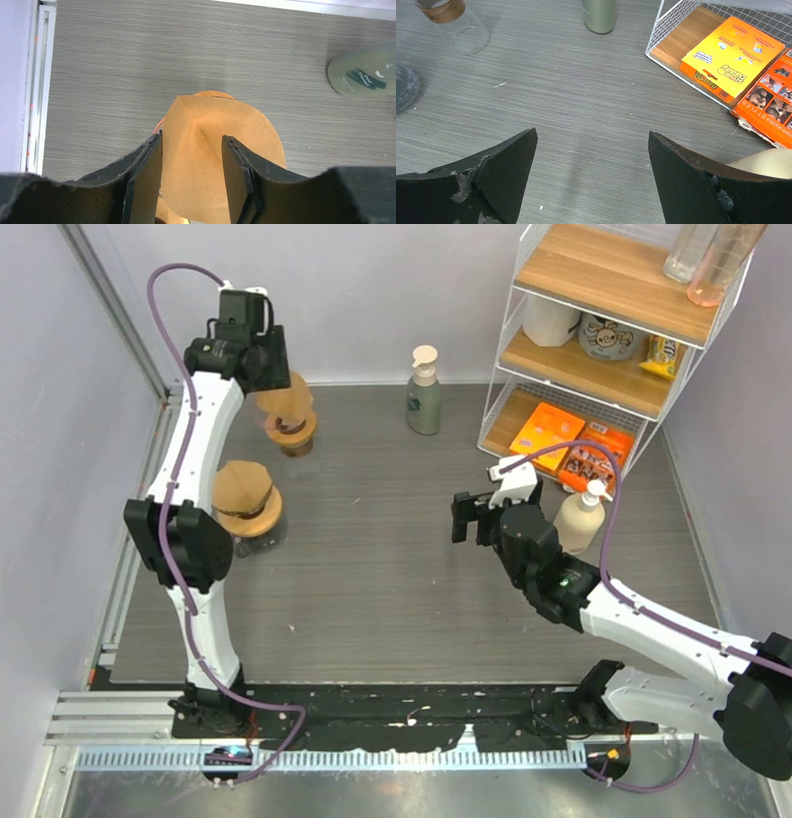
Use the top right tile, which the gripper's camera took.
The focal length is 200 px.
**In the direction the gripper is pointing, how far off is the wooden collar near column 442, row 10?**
10.6 in.

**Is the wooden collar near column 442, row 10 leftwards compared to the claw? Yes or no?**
Yes.

